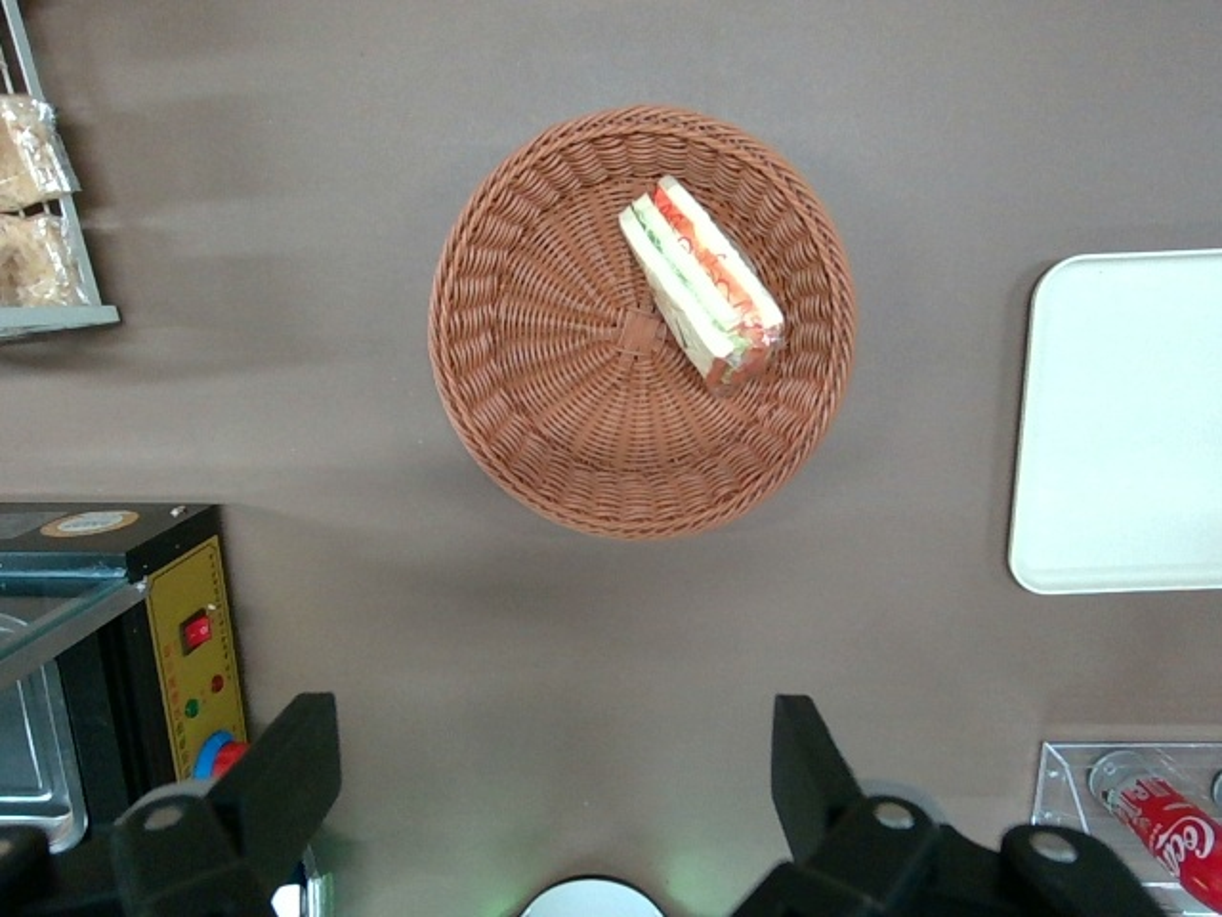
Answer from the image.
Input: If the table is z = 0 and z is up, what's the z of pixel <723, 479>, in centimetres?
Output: 3.4cm
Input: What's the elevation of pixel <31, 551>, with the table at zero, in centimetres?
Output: 11.4cm
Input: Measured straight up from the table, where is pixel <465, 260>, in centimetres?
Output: 4.6cm
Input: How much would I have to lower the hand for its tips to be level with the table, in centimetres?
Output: 42.5cm
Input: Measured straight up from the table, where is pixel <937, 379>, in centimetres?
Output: 0.0cm
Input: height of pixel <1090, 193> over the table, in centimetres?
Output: 0.0cm
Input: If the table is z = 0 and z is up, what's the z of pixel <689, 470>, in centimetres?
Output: 1.7cm
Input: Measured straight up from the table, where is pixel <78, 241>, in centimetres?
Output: 2.3cm
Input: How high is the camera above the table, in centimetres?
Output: 57.1cm
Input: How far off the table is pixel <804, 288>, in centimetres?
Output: 3.1cm
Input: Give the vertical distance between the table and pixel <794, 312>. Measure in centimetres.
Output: 1.8cm
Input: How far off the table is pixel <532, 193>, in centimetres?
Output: 3.2cm
